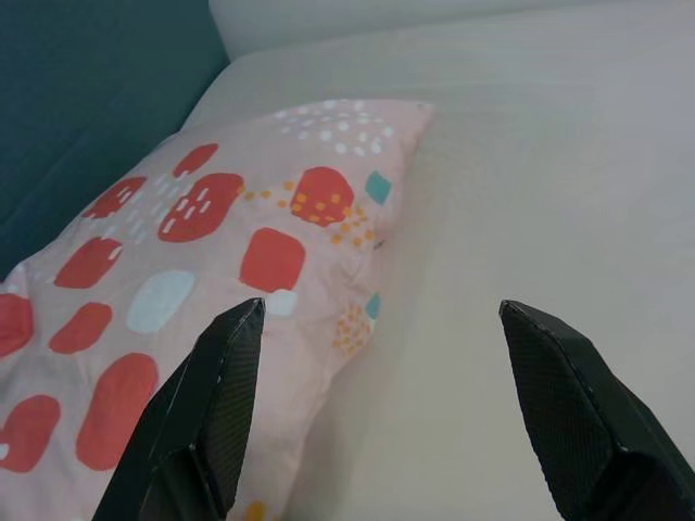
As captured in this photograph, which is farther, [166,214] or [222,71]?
[222,71]

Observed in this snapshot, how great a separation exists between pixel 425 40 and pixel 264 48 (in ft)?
1.05

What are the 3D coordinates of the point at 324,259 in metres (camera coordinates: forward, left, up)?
(0.373, 0.020, -0.003)

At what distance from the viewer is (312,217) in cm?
39.1

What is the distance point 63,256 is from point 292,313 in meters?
0.22

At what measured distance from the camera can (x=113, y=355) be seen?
0.32 m

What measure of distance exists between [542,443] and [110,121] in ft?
2.21

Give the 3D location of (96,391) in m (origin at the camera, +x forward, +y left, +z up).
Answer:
(0.311, 0.177, -0.095)

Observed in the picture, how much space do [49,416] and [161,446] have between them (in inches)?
12.32

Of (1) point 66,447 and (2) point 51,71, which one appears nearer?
(1) point 66,447

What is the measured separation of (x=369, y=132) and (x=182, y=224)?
0.694 ft

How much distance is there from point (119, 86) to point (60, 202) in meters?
0.20

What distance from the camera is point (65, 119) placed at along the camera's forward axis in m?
0.54

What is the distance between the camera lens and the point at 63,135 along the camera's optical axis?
1.776ft

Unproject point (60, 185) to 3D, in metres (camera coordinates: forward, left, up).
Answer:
(0.539, 0.351, 0.087)

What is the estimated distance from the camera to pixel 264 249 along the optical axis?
364 millimetres

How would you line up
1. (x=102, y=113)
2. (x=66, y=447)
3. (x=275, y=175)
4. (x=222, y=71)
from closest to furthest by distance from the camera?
(x=66, y=447), (x=275, y=175), (x=102, y=113), (x=222, y=71)

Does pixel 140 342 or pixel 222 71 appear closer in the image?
pixel 140 342

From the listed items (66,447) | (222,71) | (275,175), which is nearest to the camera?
(66,447)

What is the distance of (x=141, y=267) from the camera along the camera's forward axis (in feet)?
1.21

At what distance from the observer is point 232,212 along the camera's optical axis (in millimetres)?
390

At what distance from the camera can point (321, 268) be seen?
0.37 m

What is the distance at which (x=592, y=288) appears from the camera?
427 mm
